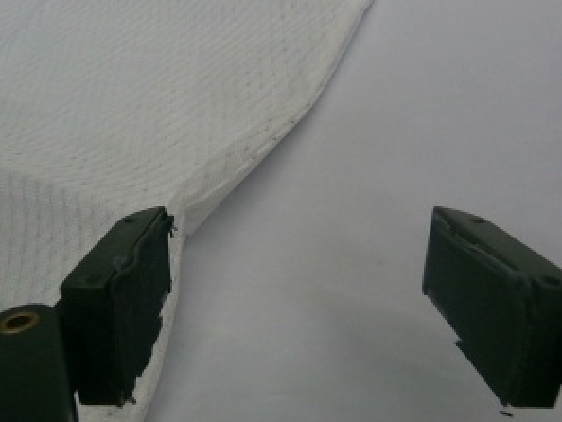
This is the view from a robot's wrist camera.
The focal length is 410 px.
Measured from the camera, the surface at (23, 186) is 18.3 cm away.
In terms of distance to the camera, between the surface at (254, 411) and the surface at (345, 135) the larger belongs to the surface at (345, 135).
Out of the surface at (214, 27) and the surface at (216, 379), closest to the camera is the surface at (216, 379).
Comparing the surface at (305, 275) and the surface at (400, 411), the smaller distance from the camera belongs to the surface at (400, 411).
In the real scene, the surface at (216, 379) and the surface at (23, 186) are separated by 12.6 cm, point to point.
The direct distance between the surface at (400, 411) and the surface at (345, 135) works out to 11.0 cm.
